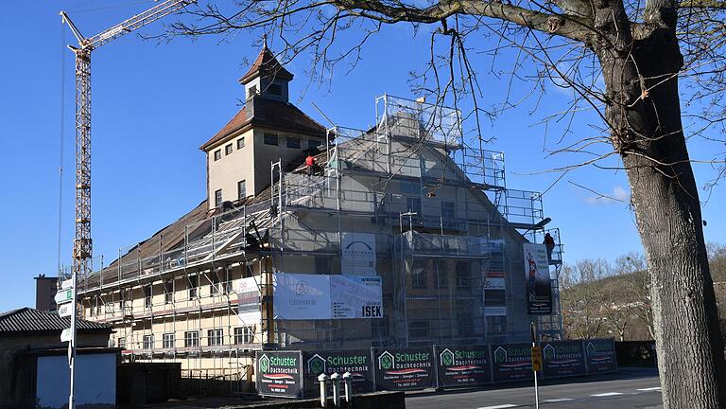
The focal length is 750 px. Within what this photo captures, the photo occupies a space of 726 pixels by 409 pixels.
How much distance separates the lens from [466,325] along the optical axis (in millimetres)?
35562

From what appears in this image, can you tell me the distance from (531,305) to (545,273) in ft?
6.80

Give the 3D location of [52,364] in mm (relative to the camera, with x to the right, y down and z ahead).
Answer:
(-10834, 5590, 26328)

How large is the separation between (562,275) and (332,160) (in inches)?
1898

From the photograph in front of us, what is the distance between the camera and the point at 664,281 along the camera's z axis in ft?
17.3

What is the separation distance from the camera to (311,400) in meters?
14.9

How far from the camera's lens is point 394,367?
92.2 ft

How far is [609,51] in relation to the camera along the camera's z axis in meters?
5.51

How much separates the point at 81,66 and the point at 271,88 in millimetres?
39429

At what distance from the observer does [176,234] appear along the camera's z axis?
43062 mm

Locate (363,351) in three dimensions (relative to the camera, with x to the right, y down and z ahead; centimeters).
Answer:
(2, 540, 2772)

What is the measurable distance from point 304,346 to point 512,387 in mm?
8439

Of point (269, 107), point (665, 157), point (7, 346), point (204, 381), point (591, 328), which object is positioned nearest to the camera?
point (665, 157)

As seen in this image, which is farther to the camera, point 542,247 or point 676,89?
point 542,247

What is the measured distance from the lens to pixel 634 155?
212 inches

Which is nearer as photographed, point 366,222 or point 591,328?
point 366,222

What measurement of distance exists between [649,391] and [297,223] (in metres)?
15.2

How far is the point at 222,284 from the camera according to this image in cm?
3362

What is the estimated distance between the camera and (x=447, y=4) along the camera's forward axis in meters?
6.50

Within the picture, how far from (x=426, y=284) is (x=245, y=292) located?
28.8 feet

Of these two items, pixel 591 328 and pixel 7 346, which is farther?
pixel 591 328

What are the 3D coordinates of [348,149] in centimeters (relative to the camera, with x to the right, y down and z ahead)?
(-67, -252, 3441)

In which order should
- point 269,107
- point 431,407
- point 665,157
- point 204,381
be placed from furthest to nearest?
point 269,107 → point 204,381 → point 431,407 → point 665,157
